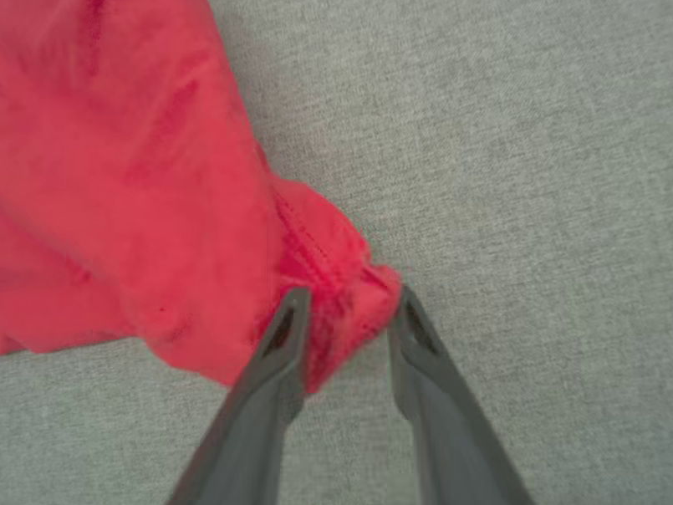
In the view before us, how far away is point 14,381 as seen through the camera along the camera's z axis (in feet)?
0.521

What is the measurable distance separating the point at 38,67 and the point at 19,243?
0.230 ft

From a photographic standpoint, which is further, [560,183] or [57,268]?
[57,268]

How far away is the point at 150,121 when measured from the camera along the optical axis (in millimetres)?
140

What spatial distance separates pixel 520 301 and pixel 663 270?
1.56 inches

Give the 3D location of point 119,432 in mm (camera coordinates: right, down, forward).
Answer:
(-77, 64, 145)

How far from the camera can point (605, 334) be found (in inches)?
4.62

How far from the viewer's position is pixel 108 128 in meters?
0.154

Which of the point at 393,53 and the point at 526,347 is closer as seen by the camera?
the point at 526,347

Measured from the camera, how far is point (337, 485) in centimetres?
12.6

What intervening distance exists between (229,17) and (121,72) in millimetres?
57

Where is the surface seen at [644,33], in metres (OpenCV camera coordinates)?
(0.097, -0.069, 0.129)

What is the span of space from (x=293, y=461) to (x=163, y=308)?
0.063 m

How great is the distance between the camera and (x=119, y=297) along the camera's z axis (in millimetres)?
131

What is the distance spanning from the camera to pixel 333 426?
12.8 cm

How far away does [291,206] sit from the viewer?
0.125m

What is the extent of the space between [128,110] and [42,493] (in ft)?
0.477

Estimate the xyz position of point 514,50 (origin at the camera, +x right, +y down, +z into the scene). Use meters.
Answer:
(0.060, -0.067, 0.139)

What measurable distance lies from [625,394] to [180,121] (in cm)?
15.8

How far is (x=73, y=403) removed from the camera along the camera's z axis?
0.495 ft

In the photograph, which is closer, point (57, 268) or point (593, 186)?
point (593, 186)
